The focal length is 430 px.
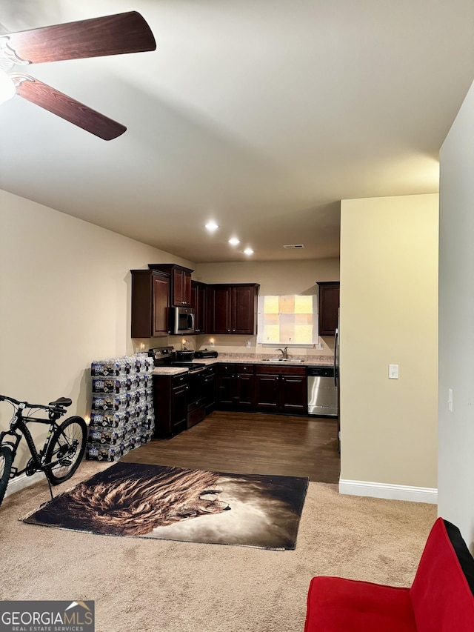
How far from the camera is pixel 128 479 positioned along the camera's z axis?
427 centimetres

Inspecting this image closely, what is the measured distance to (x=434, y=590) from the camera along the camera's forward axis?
151cm

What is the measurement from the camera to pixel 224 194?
12.9 ft

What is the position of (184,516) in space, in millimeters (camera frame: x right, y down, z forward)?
(-432, 1637, 3479)

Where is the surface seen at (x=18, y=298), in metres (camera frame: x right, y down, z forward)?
(-2.06, -0.16, 4.02)

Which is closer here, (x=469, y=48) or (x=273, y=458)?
(x=469, y=48)

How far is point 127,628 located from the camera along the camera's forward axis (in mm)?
2184

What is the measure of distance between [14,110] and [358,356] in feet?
10.7

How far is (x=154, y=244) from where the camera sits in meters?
6.50

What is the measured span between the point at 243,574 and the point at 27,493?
235 cm

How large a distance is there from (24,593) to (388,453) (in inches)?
118

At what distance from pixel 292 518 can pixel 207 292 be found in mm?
5286

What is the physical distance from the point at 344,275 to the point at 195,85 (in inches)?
94.9

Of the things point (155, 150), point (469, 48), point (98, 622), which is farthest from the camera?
point (155, 150)

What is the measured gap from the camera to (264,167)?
3.20m

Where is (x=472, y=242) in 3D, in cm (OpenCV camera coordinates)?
(107, -33, 194)

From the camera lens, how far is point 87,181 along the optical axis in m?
3.59

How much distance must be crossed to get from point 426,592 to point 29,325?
3861mm

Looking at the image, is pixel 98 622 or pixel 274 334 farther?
pixel 274 334

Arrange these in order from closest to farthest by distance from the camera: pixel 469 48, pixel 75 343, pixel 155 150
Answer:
pixel 469 48
pixel 155 150
pixel 75 343

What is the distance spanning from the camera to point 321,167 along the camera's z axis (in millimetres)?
3193

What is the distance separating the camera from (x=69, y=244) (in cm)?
473

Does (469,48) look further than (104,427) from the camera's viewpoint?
No
